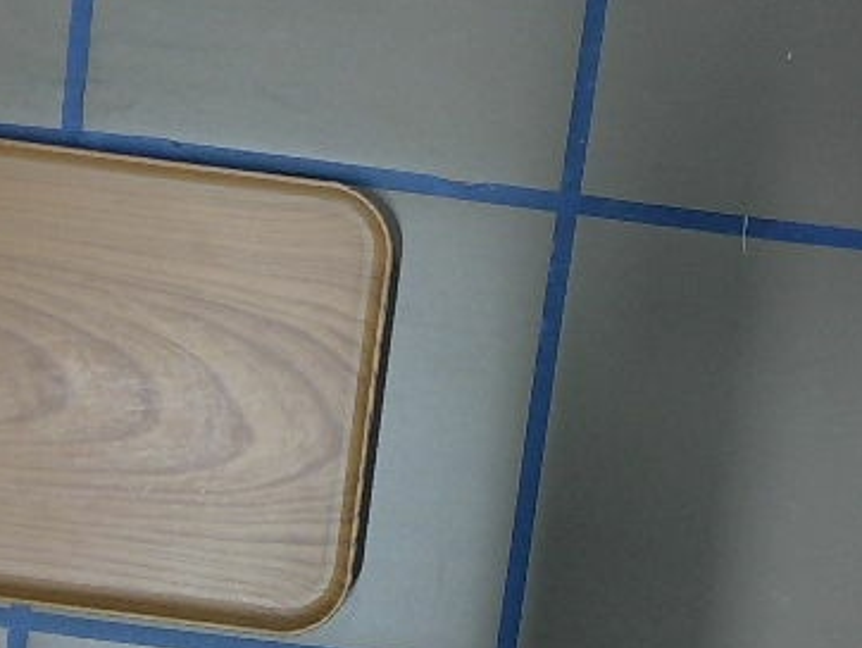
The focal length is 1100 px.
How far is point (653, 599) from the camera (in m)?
0.55
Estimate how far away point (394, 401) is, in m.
0.54
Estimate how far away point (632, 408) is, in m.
0.54
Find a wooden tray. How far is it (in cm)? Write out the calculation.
Pixel: (39, 372)
Edges: (23, 598), (79, 151)
Size in pixels = sqrt((79 - 23)^2 + (598 - 151)^2) = 450 px
Physical size ≈ 22.3 cm
Distance from the camera = focal length * physical size / size in pixels = 1100 * 22.3 / 450 = 54.5 cm
